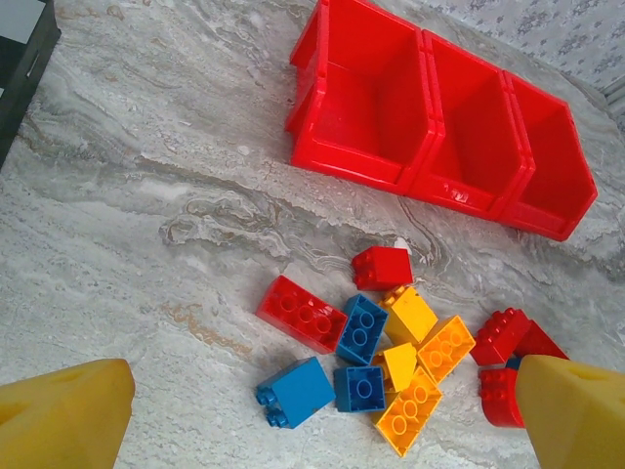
Query: Work out how far the tray @ (342, 161) is from the camera's viewpoint. Give it in inches. A rough figure will do.
Result: around 13 in
Query: From where this photo was taken, how far away is point (508, 169) in inches? A rough figure will do.
Result: around 16 in
Query: Judging from the image, how far is the tray @ (342, 161) from point (290, 101) in inches? A rough figure will do.
Result: around 4 in
Query: Could you work out the distance between point (432, 428) and point (154, 429) in inches? A rough figure will do.
Result: around 9 in
Query: What's the camera depth reading for point (432, 428) in inches? A rough figure will do.
Result: around 13 in
Query: How far away does point (239, 357) sit from the point where this was shot in inches? A rough figure will do.
Result: around 11 in
Query: What's the spatial distance between point (281, 204) and point (440, 243) in inches? A rough figure will do.
Result: around 7 in
Query: Give an estimate of the distance between point (239, 357) and point (508, 169). Give it in inches. A rough figure will do.
Result: around 13 in
